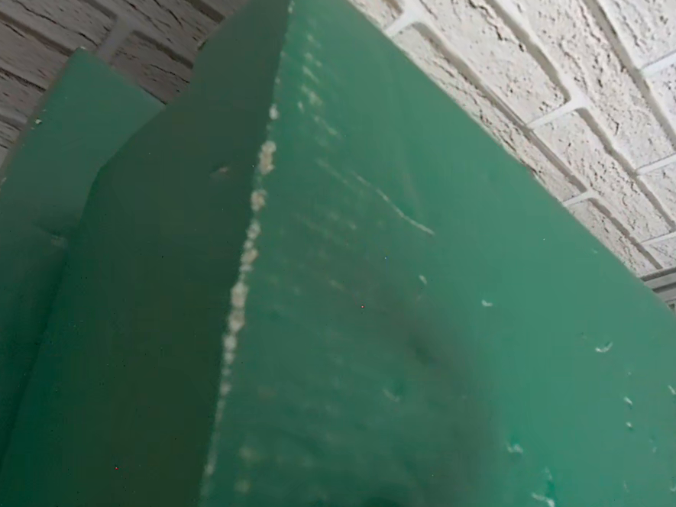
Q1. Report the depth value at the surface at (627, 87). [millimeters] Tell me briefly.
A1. The surface at (627, 87) appears at a camera distance of 398mm.

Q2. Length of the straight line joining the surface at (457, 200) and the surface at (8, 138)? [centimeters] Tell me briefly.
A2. A straight line from the surface at (457, 200) to the surface at (8, 138) would be 42.2cm long.

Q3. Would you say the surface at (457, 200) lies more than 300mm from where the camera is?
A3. No.

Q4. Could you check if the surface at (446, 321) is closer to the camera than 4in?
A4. No.

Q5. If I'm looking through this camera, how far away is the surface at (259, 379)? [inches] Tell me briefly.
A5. The depth of the surface at (259, 379) is 3.6in.

